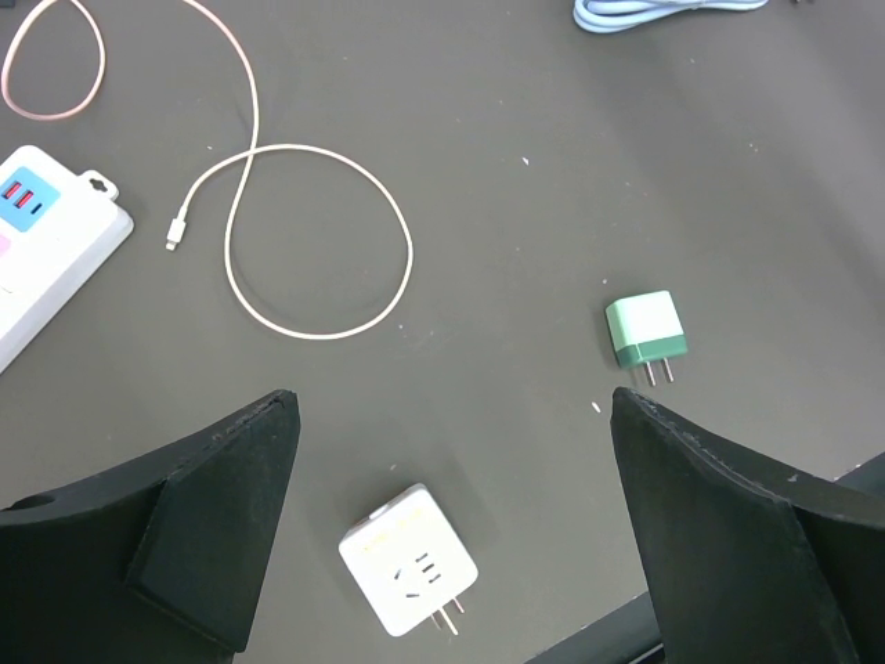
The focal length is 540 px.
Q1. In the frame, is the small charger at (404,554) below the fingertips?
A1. Yes.

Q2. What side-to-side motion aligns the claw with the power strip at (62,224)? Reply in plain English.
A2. Close to 0.246 m left.

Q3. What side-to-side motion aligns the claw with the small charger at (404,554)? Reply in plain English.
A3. Close to 0.025 m left.

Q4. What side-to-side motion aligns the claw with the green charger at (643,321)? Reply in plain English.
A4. Close to 0.125 m right.

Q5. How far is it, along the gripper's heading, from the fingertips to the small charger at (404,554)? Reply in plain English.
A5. The small charger at (404,554) is 0.013 m ahead.

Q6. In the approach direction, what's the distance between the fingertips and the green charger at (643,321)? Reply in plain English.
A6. Still 0.155 m.

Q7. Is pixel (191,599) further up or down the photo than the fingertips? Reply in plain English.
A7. Pixel (191,599) is further down in the photo.

